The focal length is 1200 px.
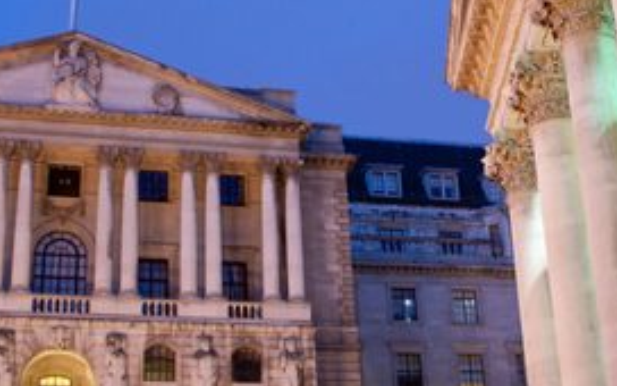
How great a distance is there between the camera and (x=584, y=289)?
24.4m

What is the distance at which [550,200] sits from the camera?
2589 centimetres

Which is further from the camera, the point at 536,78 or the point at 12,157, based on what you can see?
the point at 12,157

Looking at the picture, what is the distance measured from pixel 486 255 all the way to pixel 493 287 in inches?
131

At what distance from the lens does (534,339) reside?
1133 inches

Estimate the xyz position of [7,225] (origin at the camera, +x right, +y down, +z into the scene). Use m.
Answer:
(-14.41, 1.56, 59.35)

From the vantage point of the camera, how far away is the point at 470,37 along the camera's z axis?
104 feet

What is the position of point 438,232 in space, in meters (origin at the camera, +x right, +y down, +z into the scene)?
(8.42, 2.56, 76.93)

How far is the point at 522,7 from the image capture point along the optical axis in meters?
27.2

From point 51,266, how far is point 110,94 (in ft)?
30.8

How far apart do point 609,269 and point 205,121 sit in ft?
144

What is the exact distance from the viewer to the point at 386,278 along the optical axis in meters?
71.1

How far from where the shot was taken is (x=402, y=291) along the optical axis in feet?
233

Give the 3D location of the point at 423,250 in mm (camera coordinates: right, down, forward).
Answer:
(7065, 3563, 73566)

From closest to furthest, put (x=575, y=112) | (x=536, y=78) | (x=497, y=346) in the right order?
(x=575, y=112) < (x=536, y=78) < (x=497, y=346)

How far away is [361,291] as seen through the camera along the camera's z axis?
231ft

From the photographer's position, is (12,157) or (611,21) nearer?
(611,21)

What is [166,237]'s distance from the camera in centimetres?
6199

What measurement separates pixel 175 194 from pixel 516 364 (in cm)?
2266

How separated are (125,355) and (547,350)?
3191cm

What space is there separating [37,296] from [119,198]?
6.70 m

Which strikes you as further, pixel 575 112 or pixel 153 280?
pixel 153 280

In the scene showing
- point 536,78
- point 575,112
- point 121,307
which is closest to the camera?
point 575,112
